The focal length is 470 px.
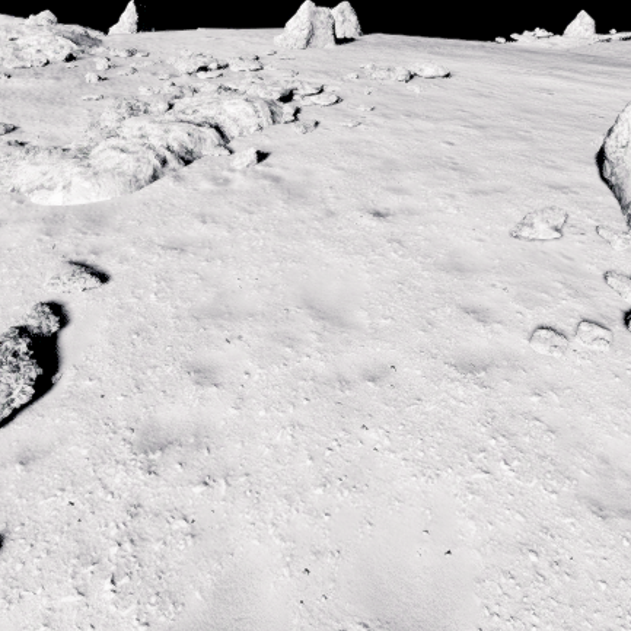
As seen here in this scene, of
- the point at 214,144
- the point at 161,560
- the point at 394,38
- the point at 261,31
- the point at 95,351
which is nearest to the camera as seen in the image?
the point at 161,560

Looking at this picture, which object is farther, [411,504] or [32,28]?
[32,28]

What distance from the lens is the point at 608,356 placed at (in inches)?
250

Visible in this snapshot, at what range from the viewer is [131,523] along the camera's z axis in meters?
5.22

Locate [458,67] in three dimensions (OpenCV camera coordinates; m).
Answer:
(6.62, -11.48, 20.17)

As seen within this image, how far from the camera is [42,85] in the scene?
60.8 feet

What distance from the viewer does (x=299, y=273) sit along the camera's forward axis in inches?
321

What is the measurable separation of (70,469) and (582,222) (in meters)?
9.44

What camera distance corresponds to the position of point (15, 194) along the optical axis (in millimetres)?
10914

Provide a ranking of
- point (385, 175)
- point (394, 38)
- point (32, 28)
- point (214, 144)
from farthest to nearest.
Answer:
point (394, 38)
point (32, 28)
point (214, 144)
point (385, 175)

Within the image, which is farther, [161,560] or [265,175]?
[265,175]

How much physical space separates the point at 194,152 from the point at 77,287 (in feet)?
18.6

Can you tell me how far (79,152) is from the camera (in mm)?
12203

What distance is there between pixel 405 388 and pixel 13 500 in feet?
15.1

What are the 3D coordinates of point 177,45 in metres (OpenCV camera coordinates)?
(-7.97, -15.72, 26.37)

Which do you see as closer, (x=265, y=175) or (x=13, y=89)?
(x=265, y=175)

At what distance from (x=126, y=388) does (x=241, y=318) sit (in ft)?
6.10

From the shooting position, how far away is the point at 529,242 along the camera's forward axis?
847cm

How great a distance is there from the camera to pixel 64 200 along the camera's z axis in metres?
10.4

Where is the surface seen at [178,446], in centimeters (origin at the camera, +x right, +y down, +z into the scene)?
(-159, 152, 582)

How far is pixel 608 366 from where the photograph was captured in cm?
623

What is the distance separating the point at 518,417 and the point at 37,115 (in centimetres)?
1690

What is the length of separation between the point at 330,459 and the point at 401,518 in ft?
3.30
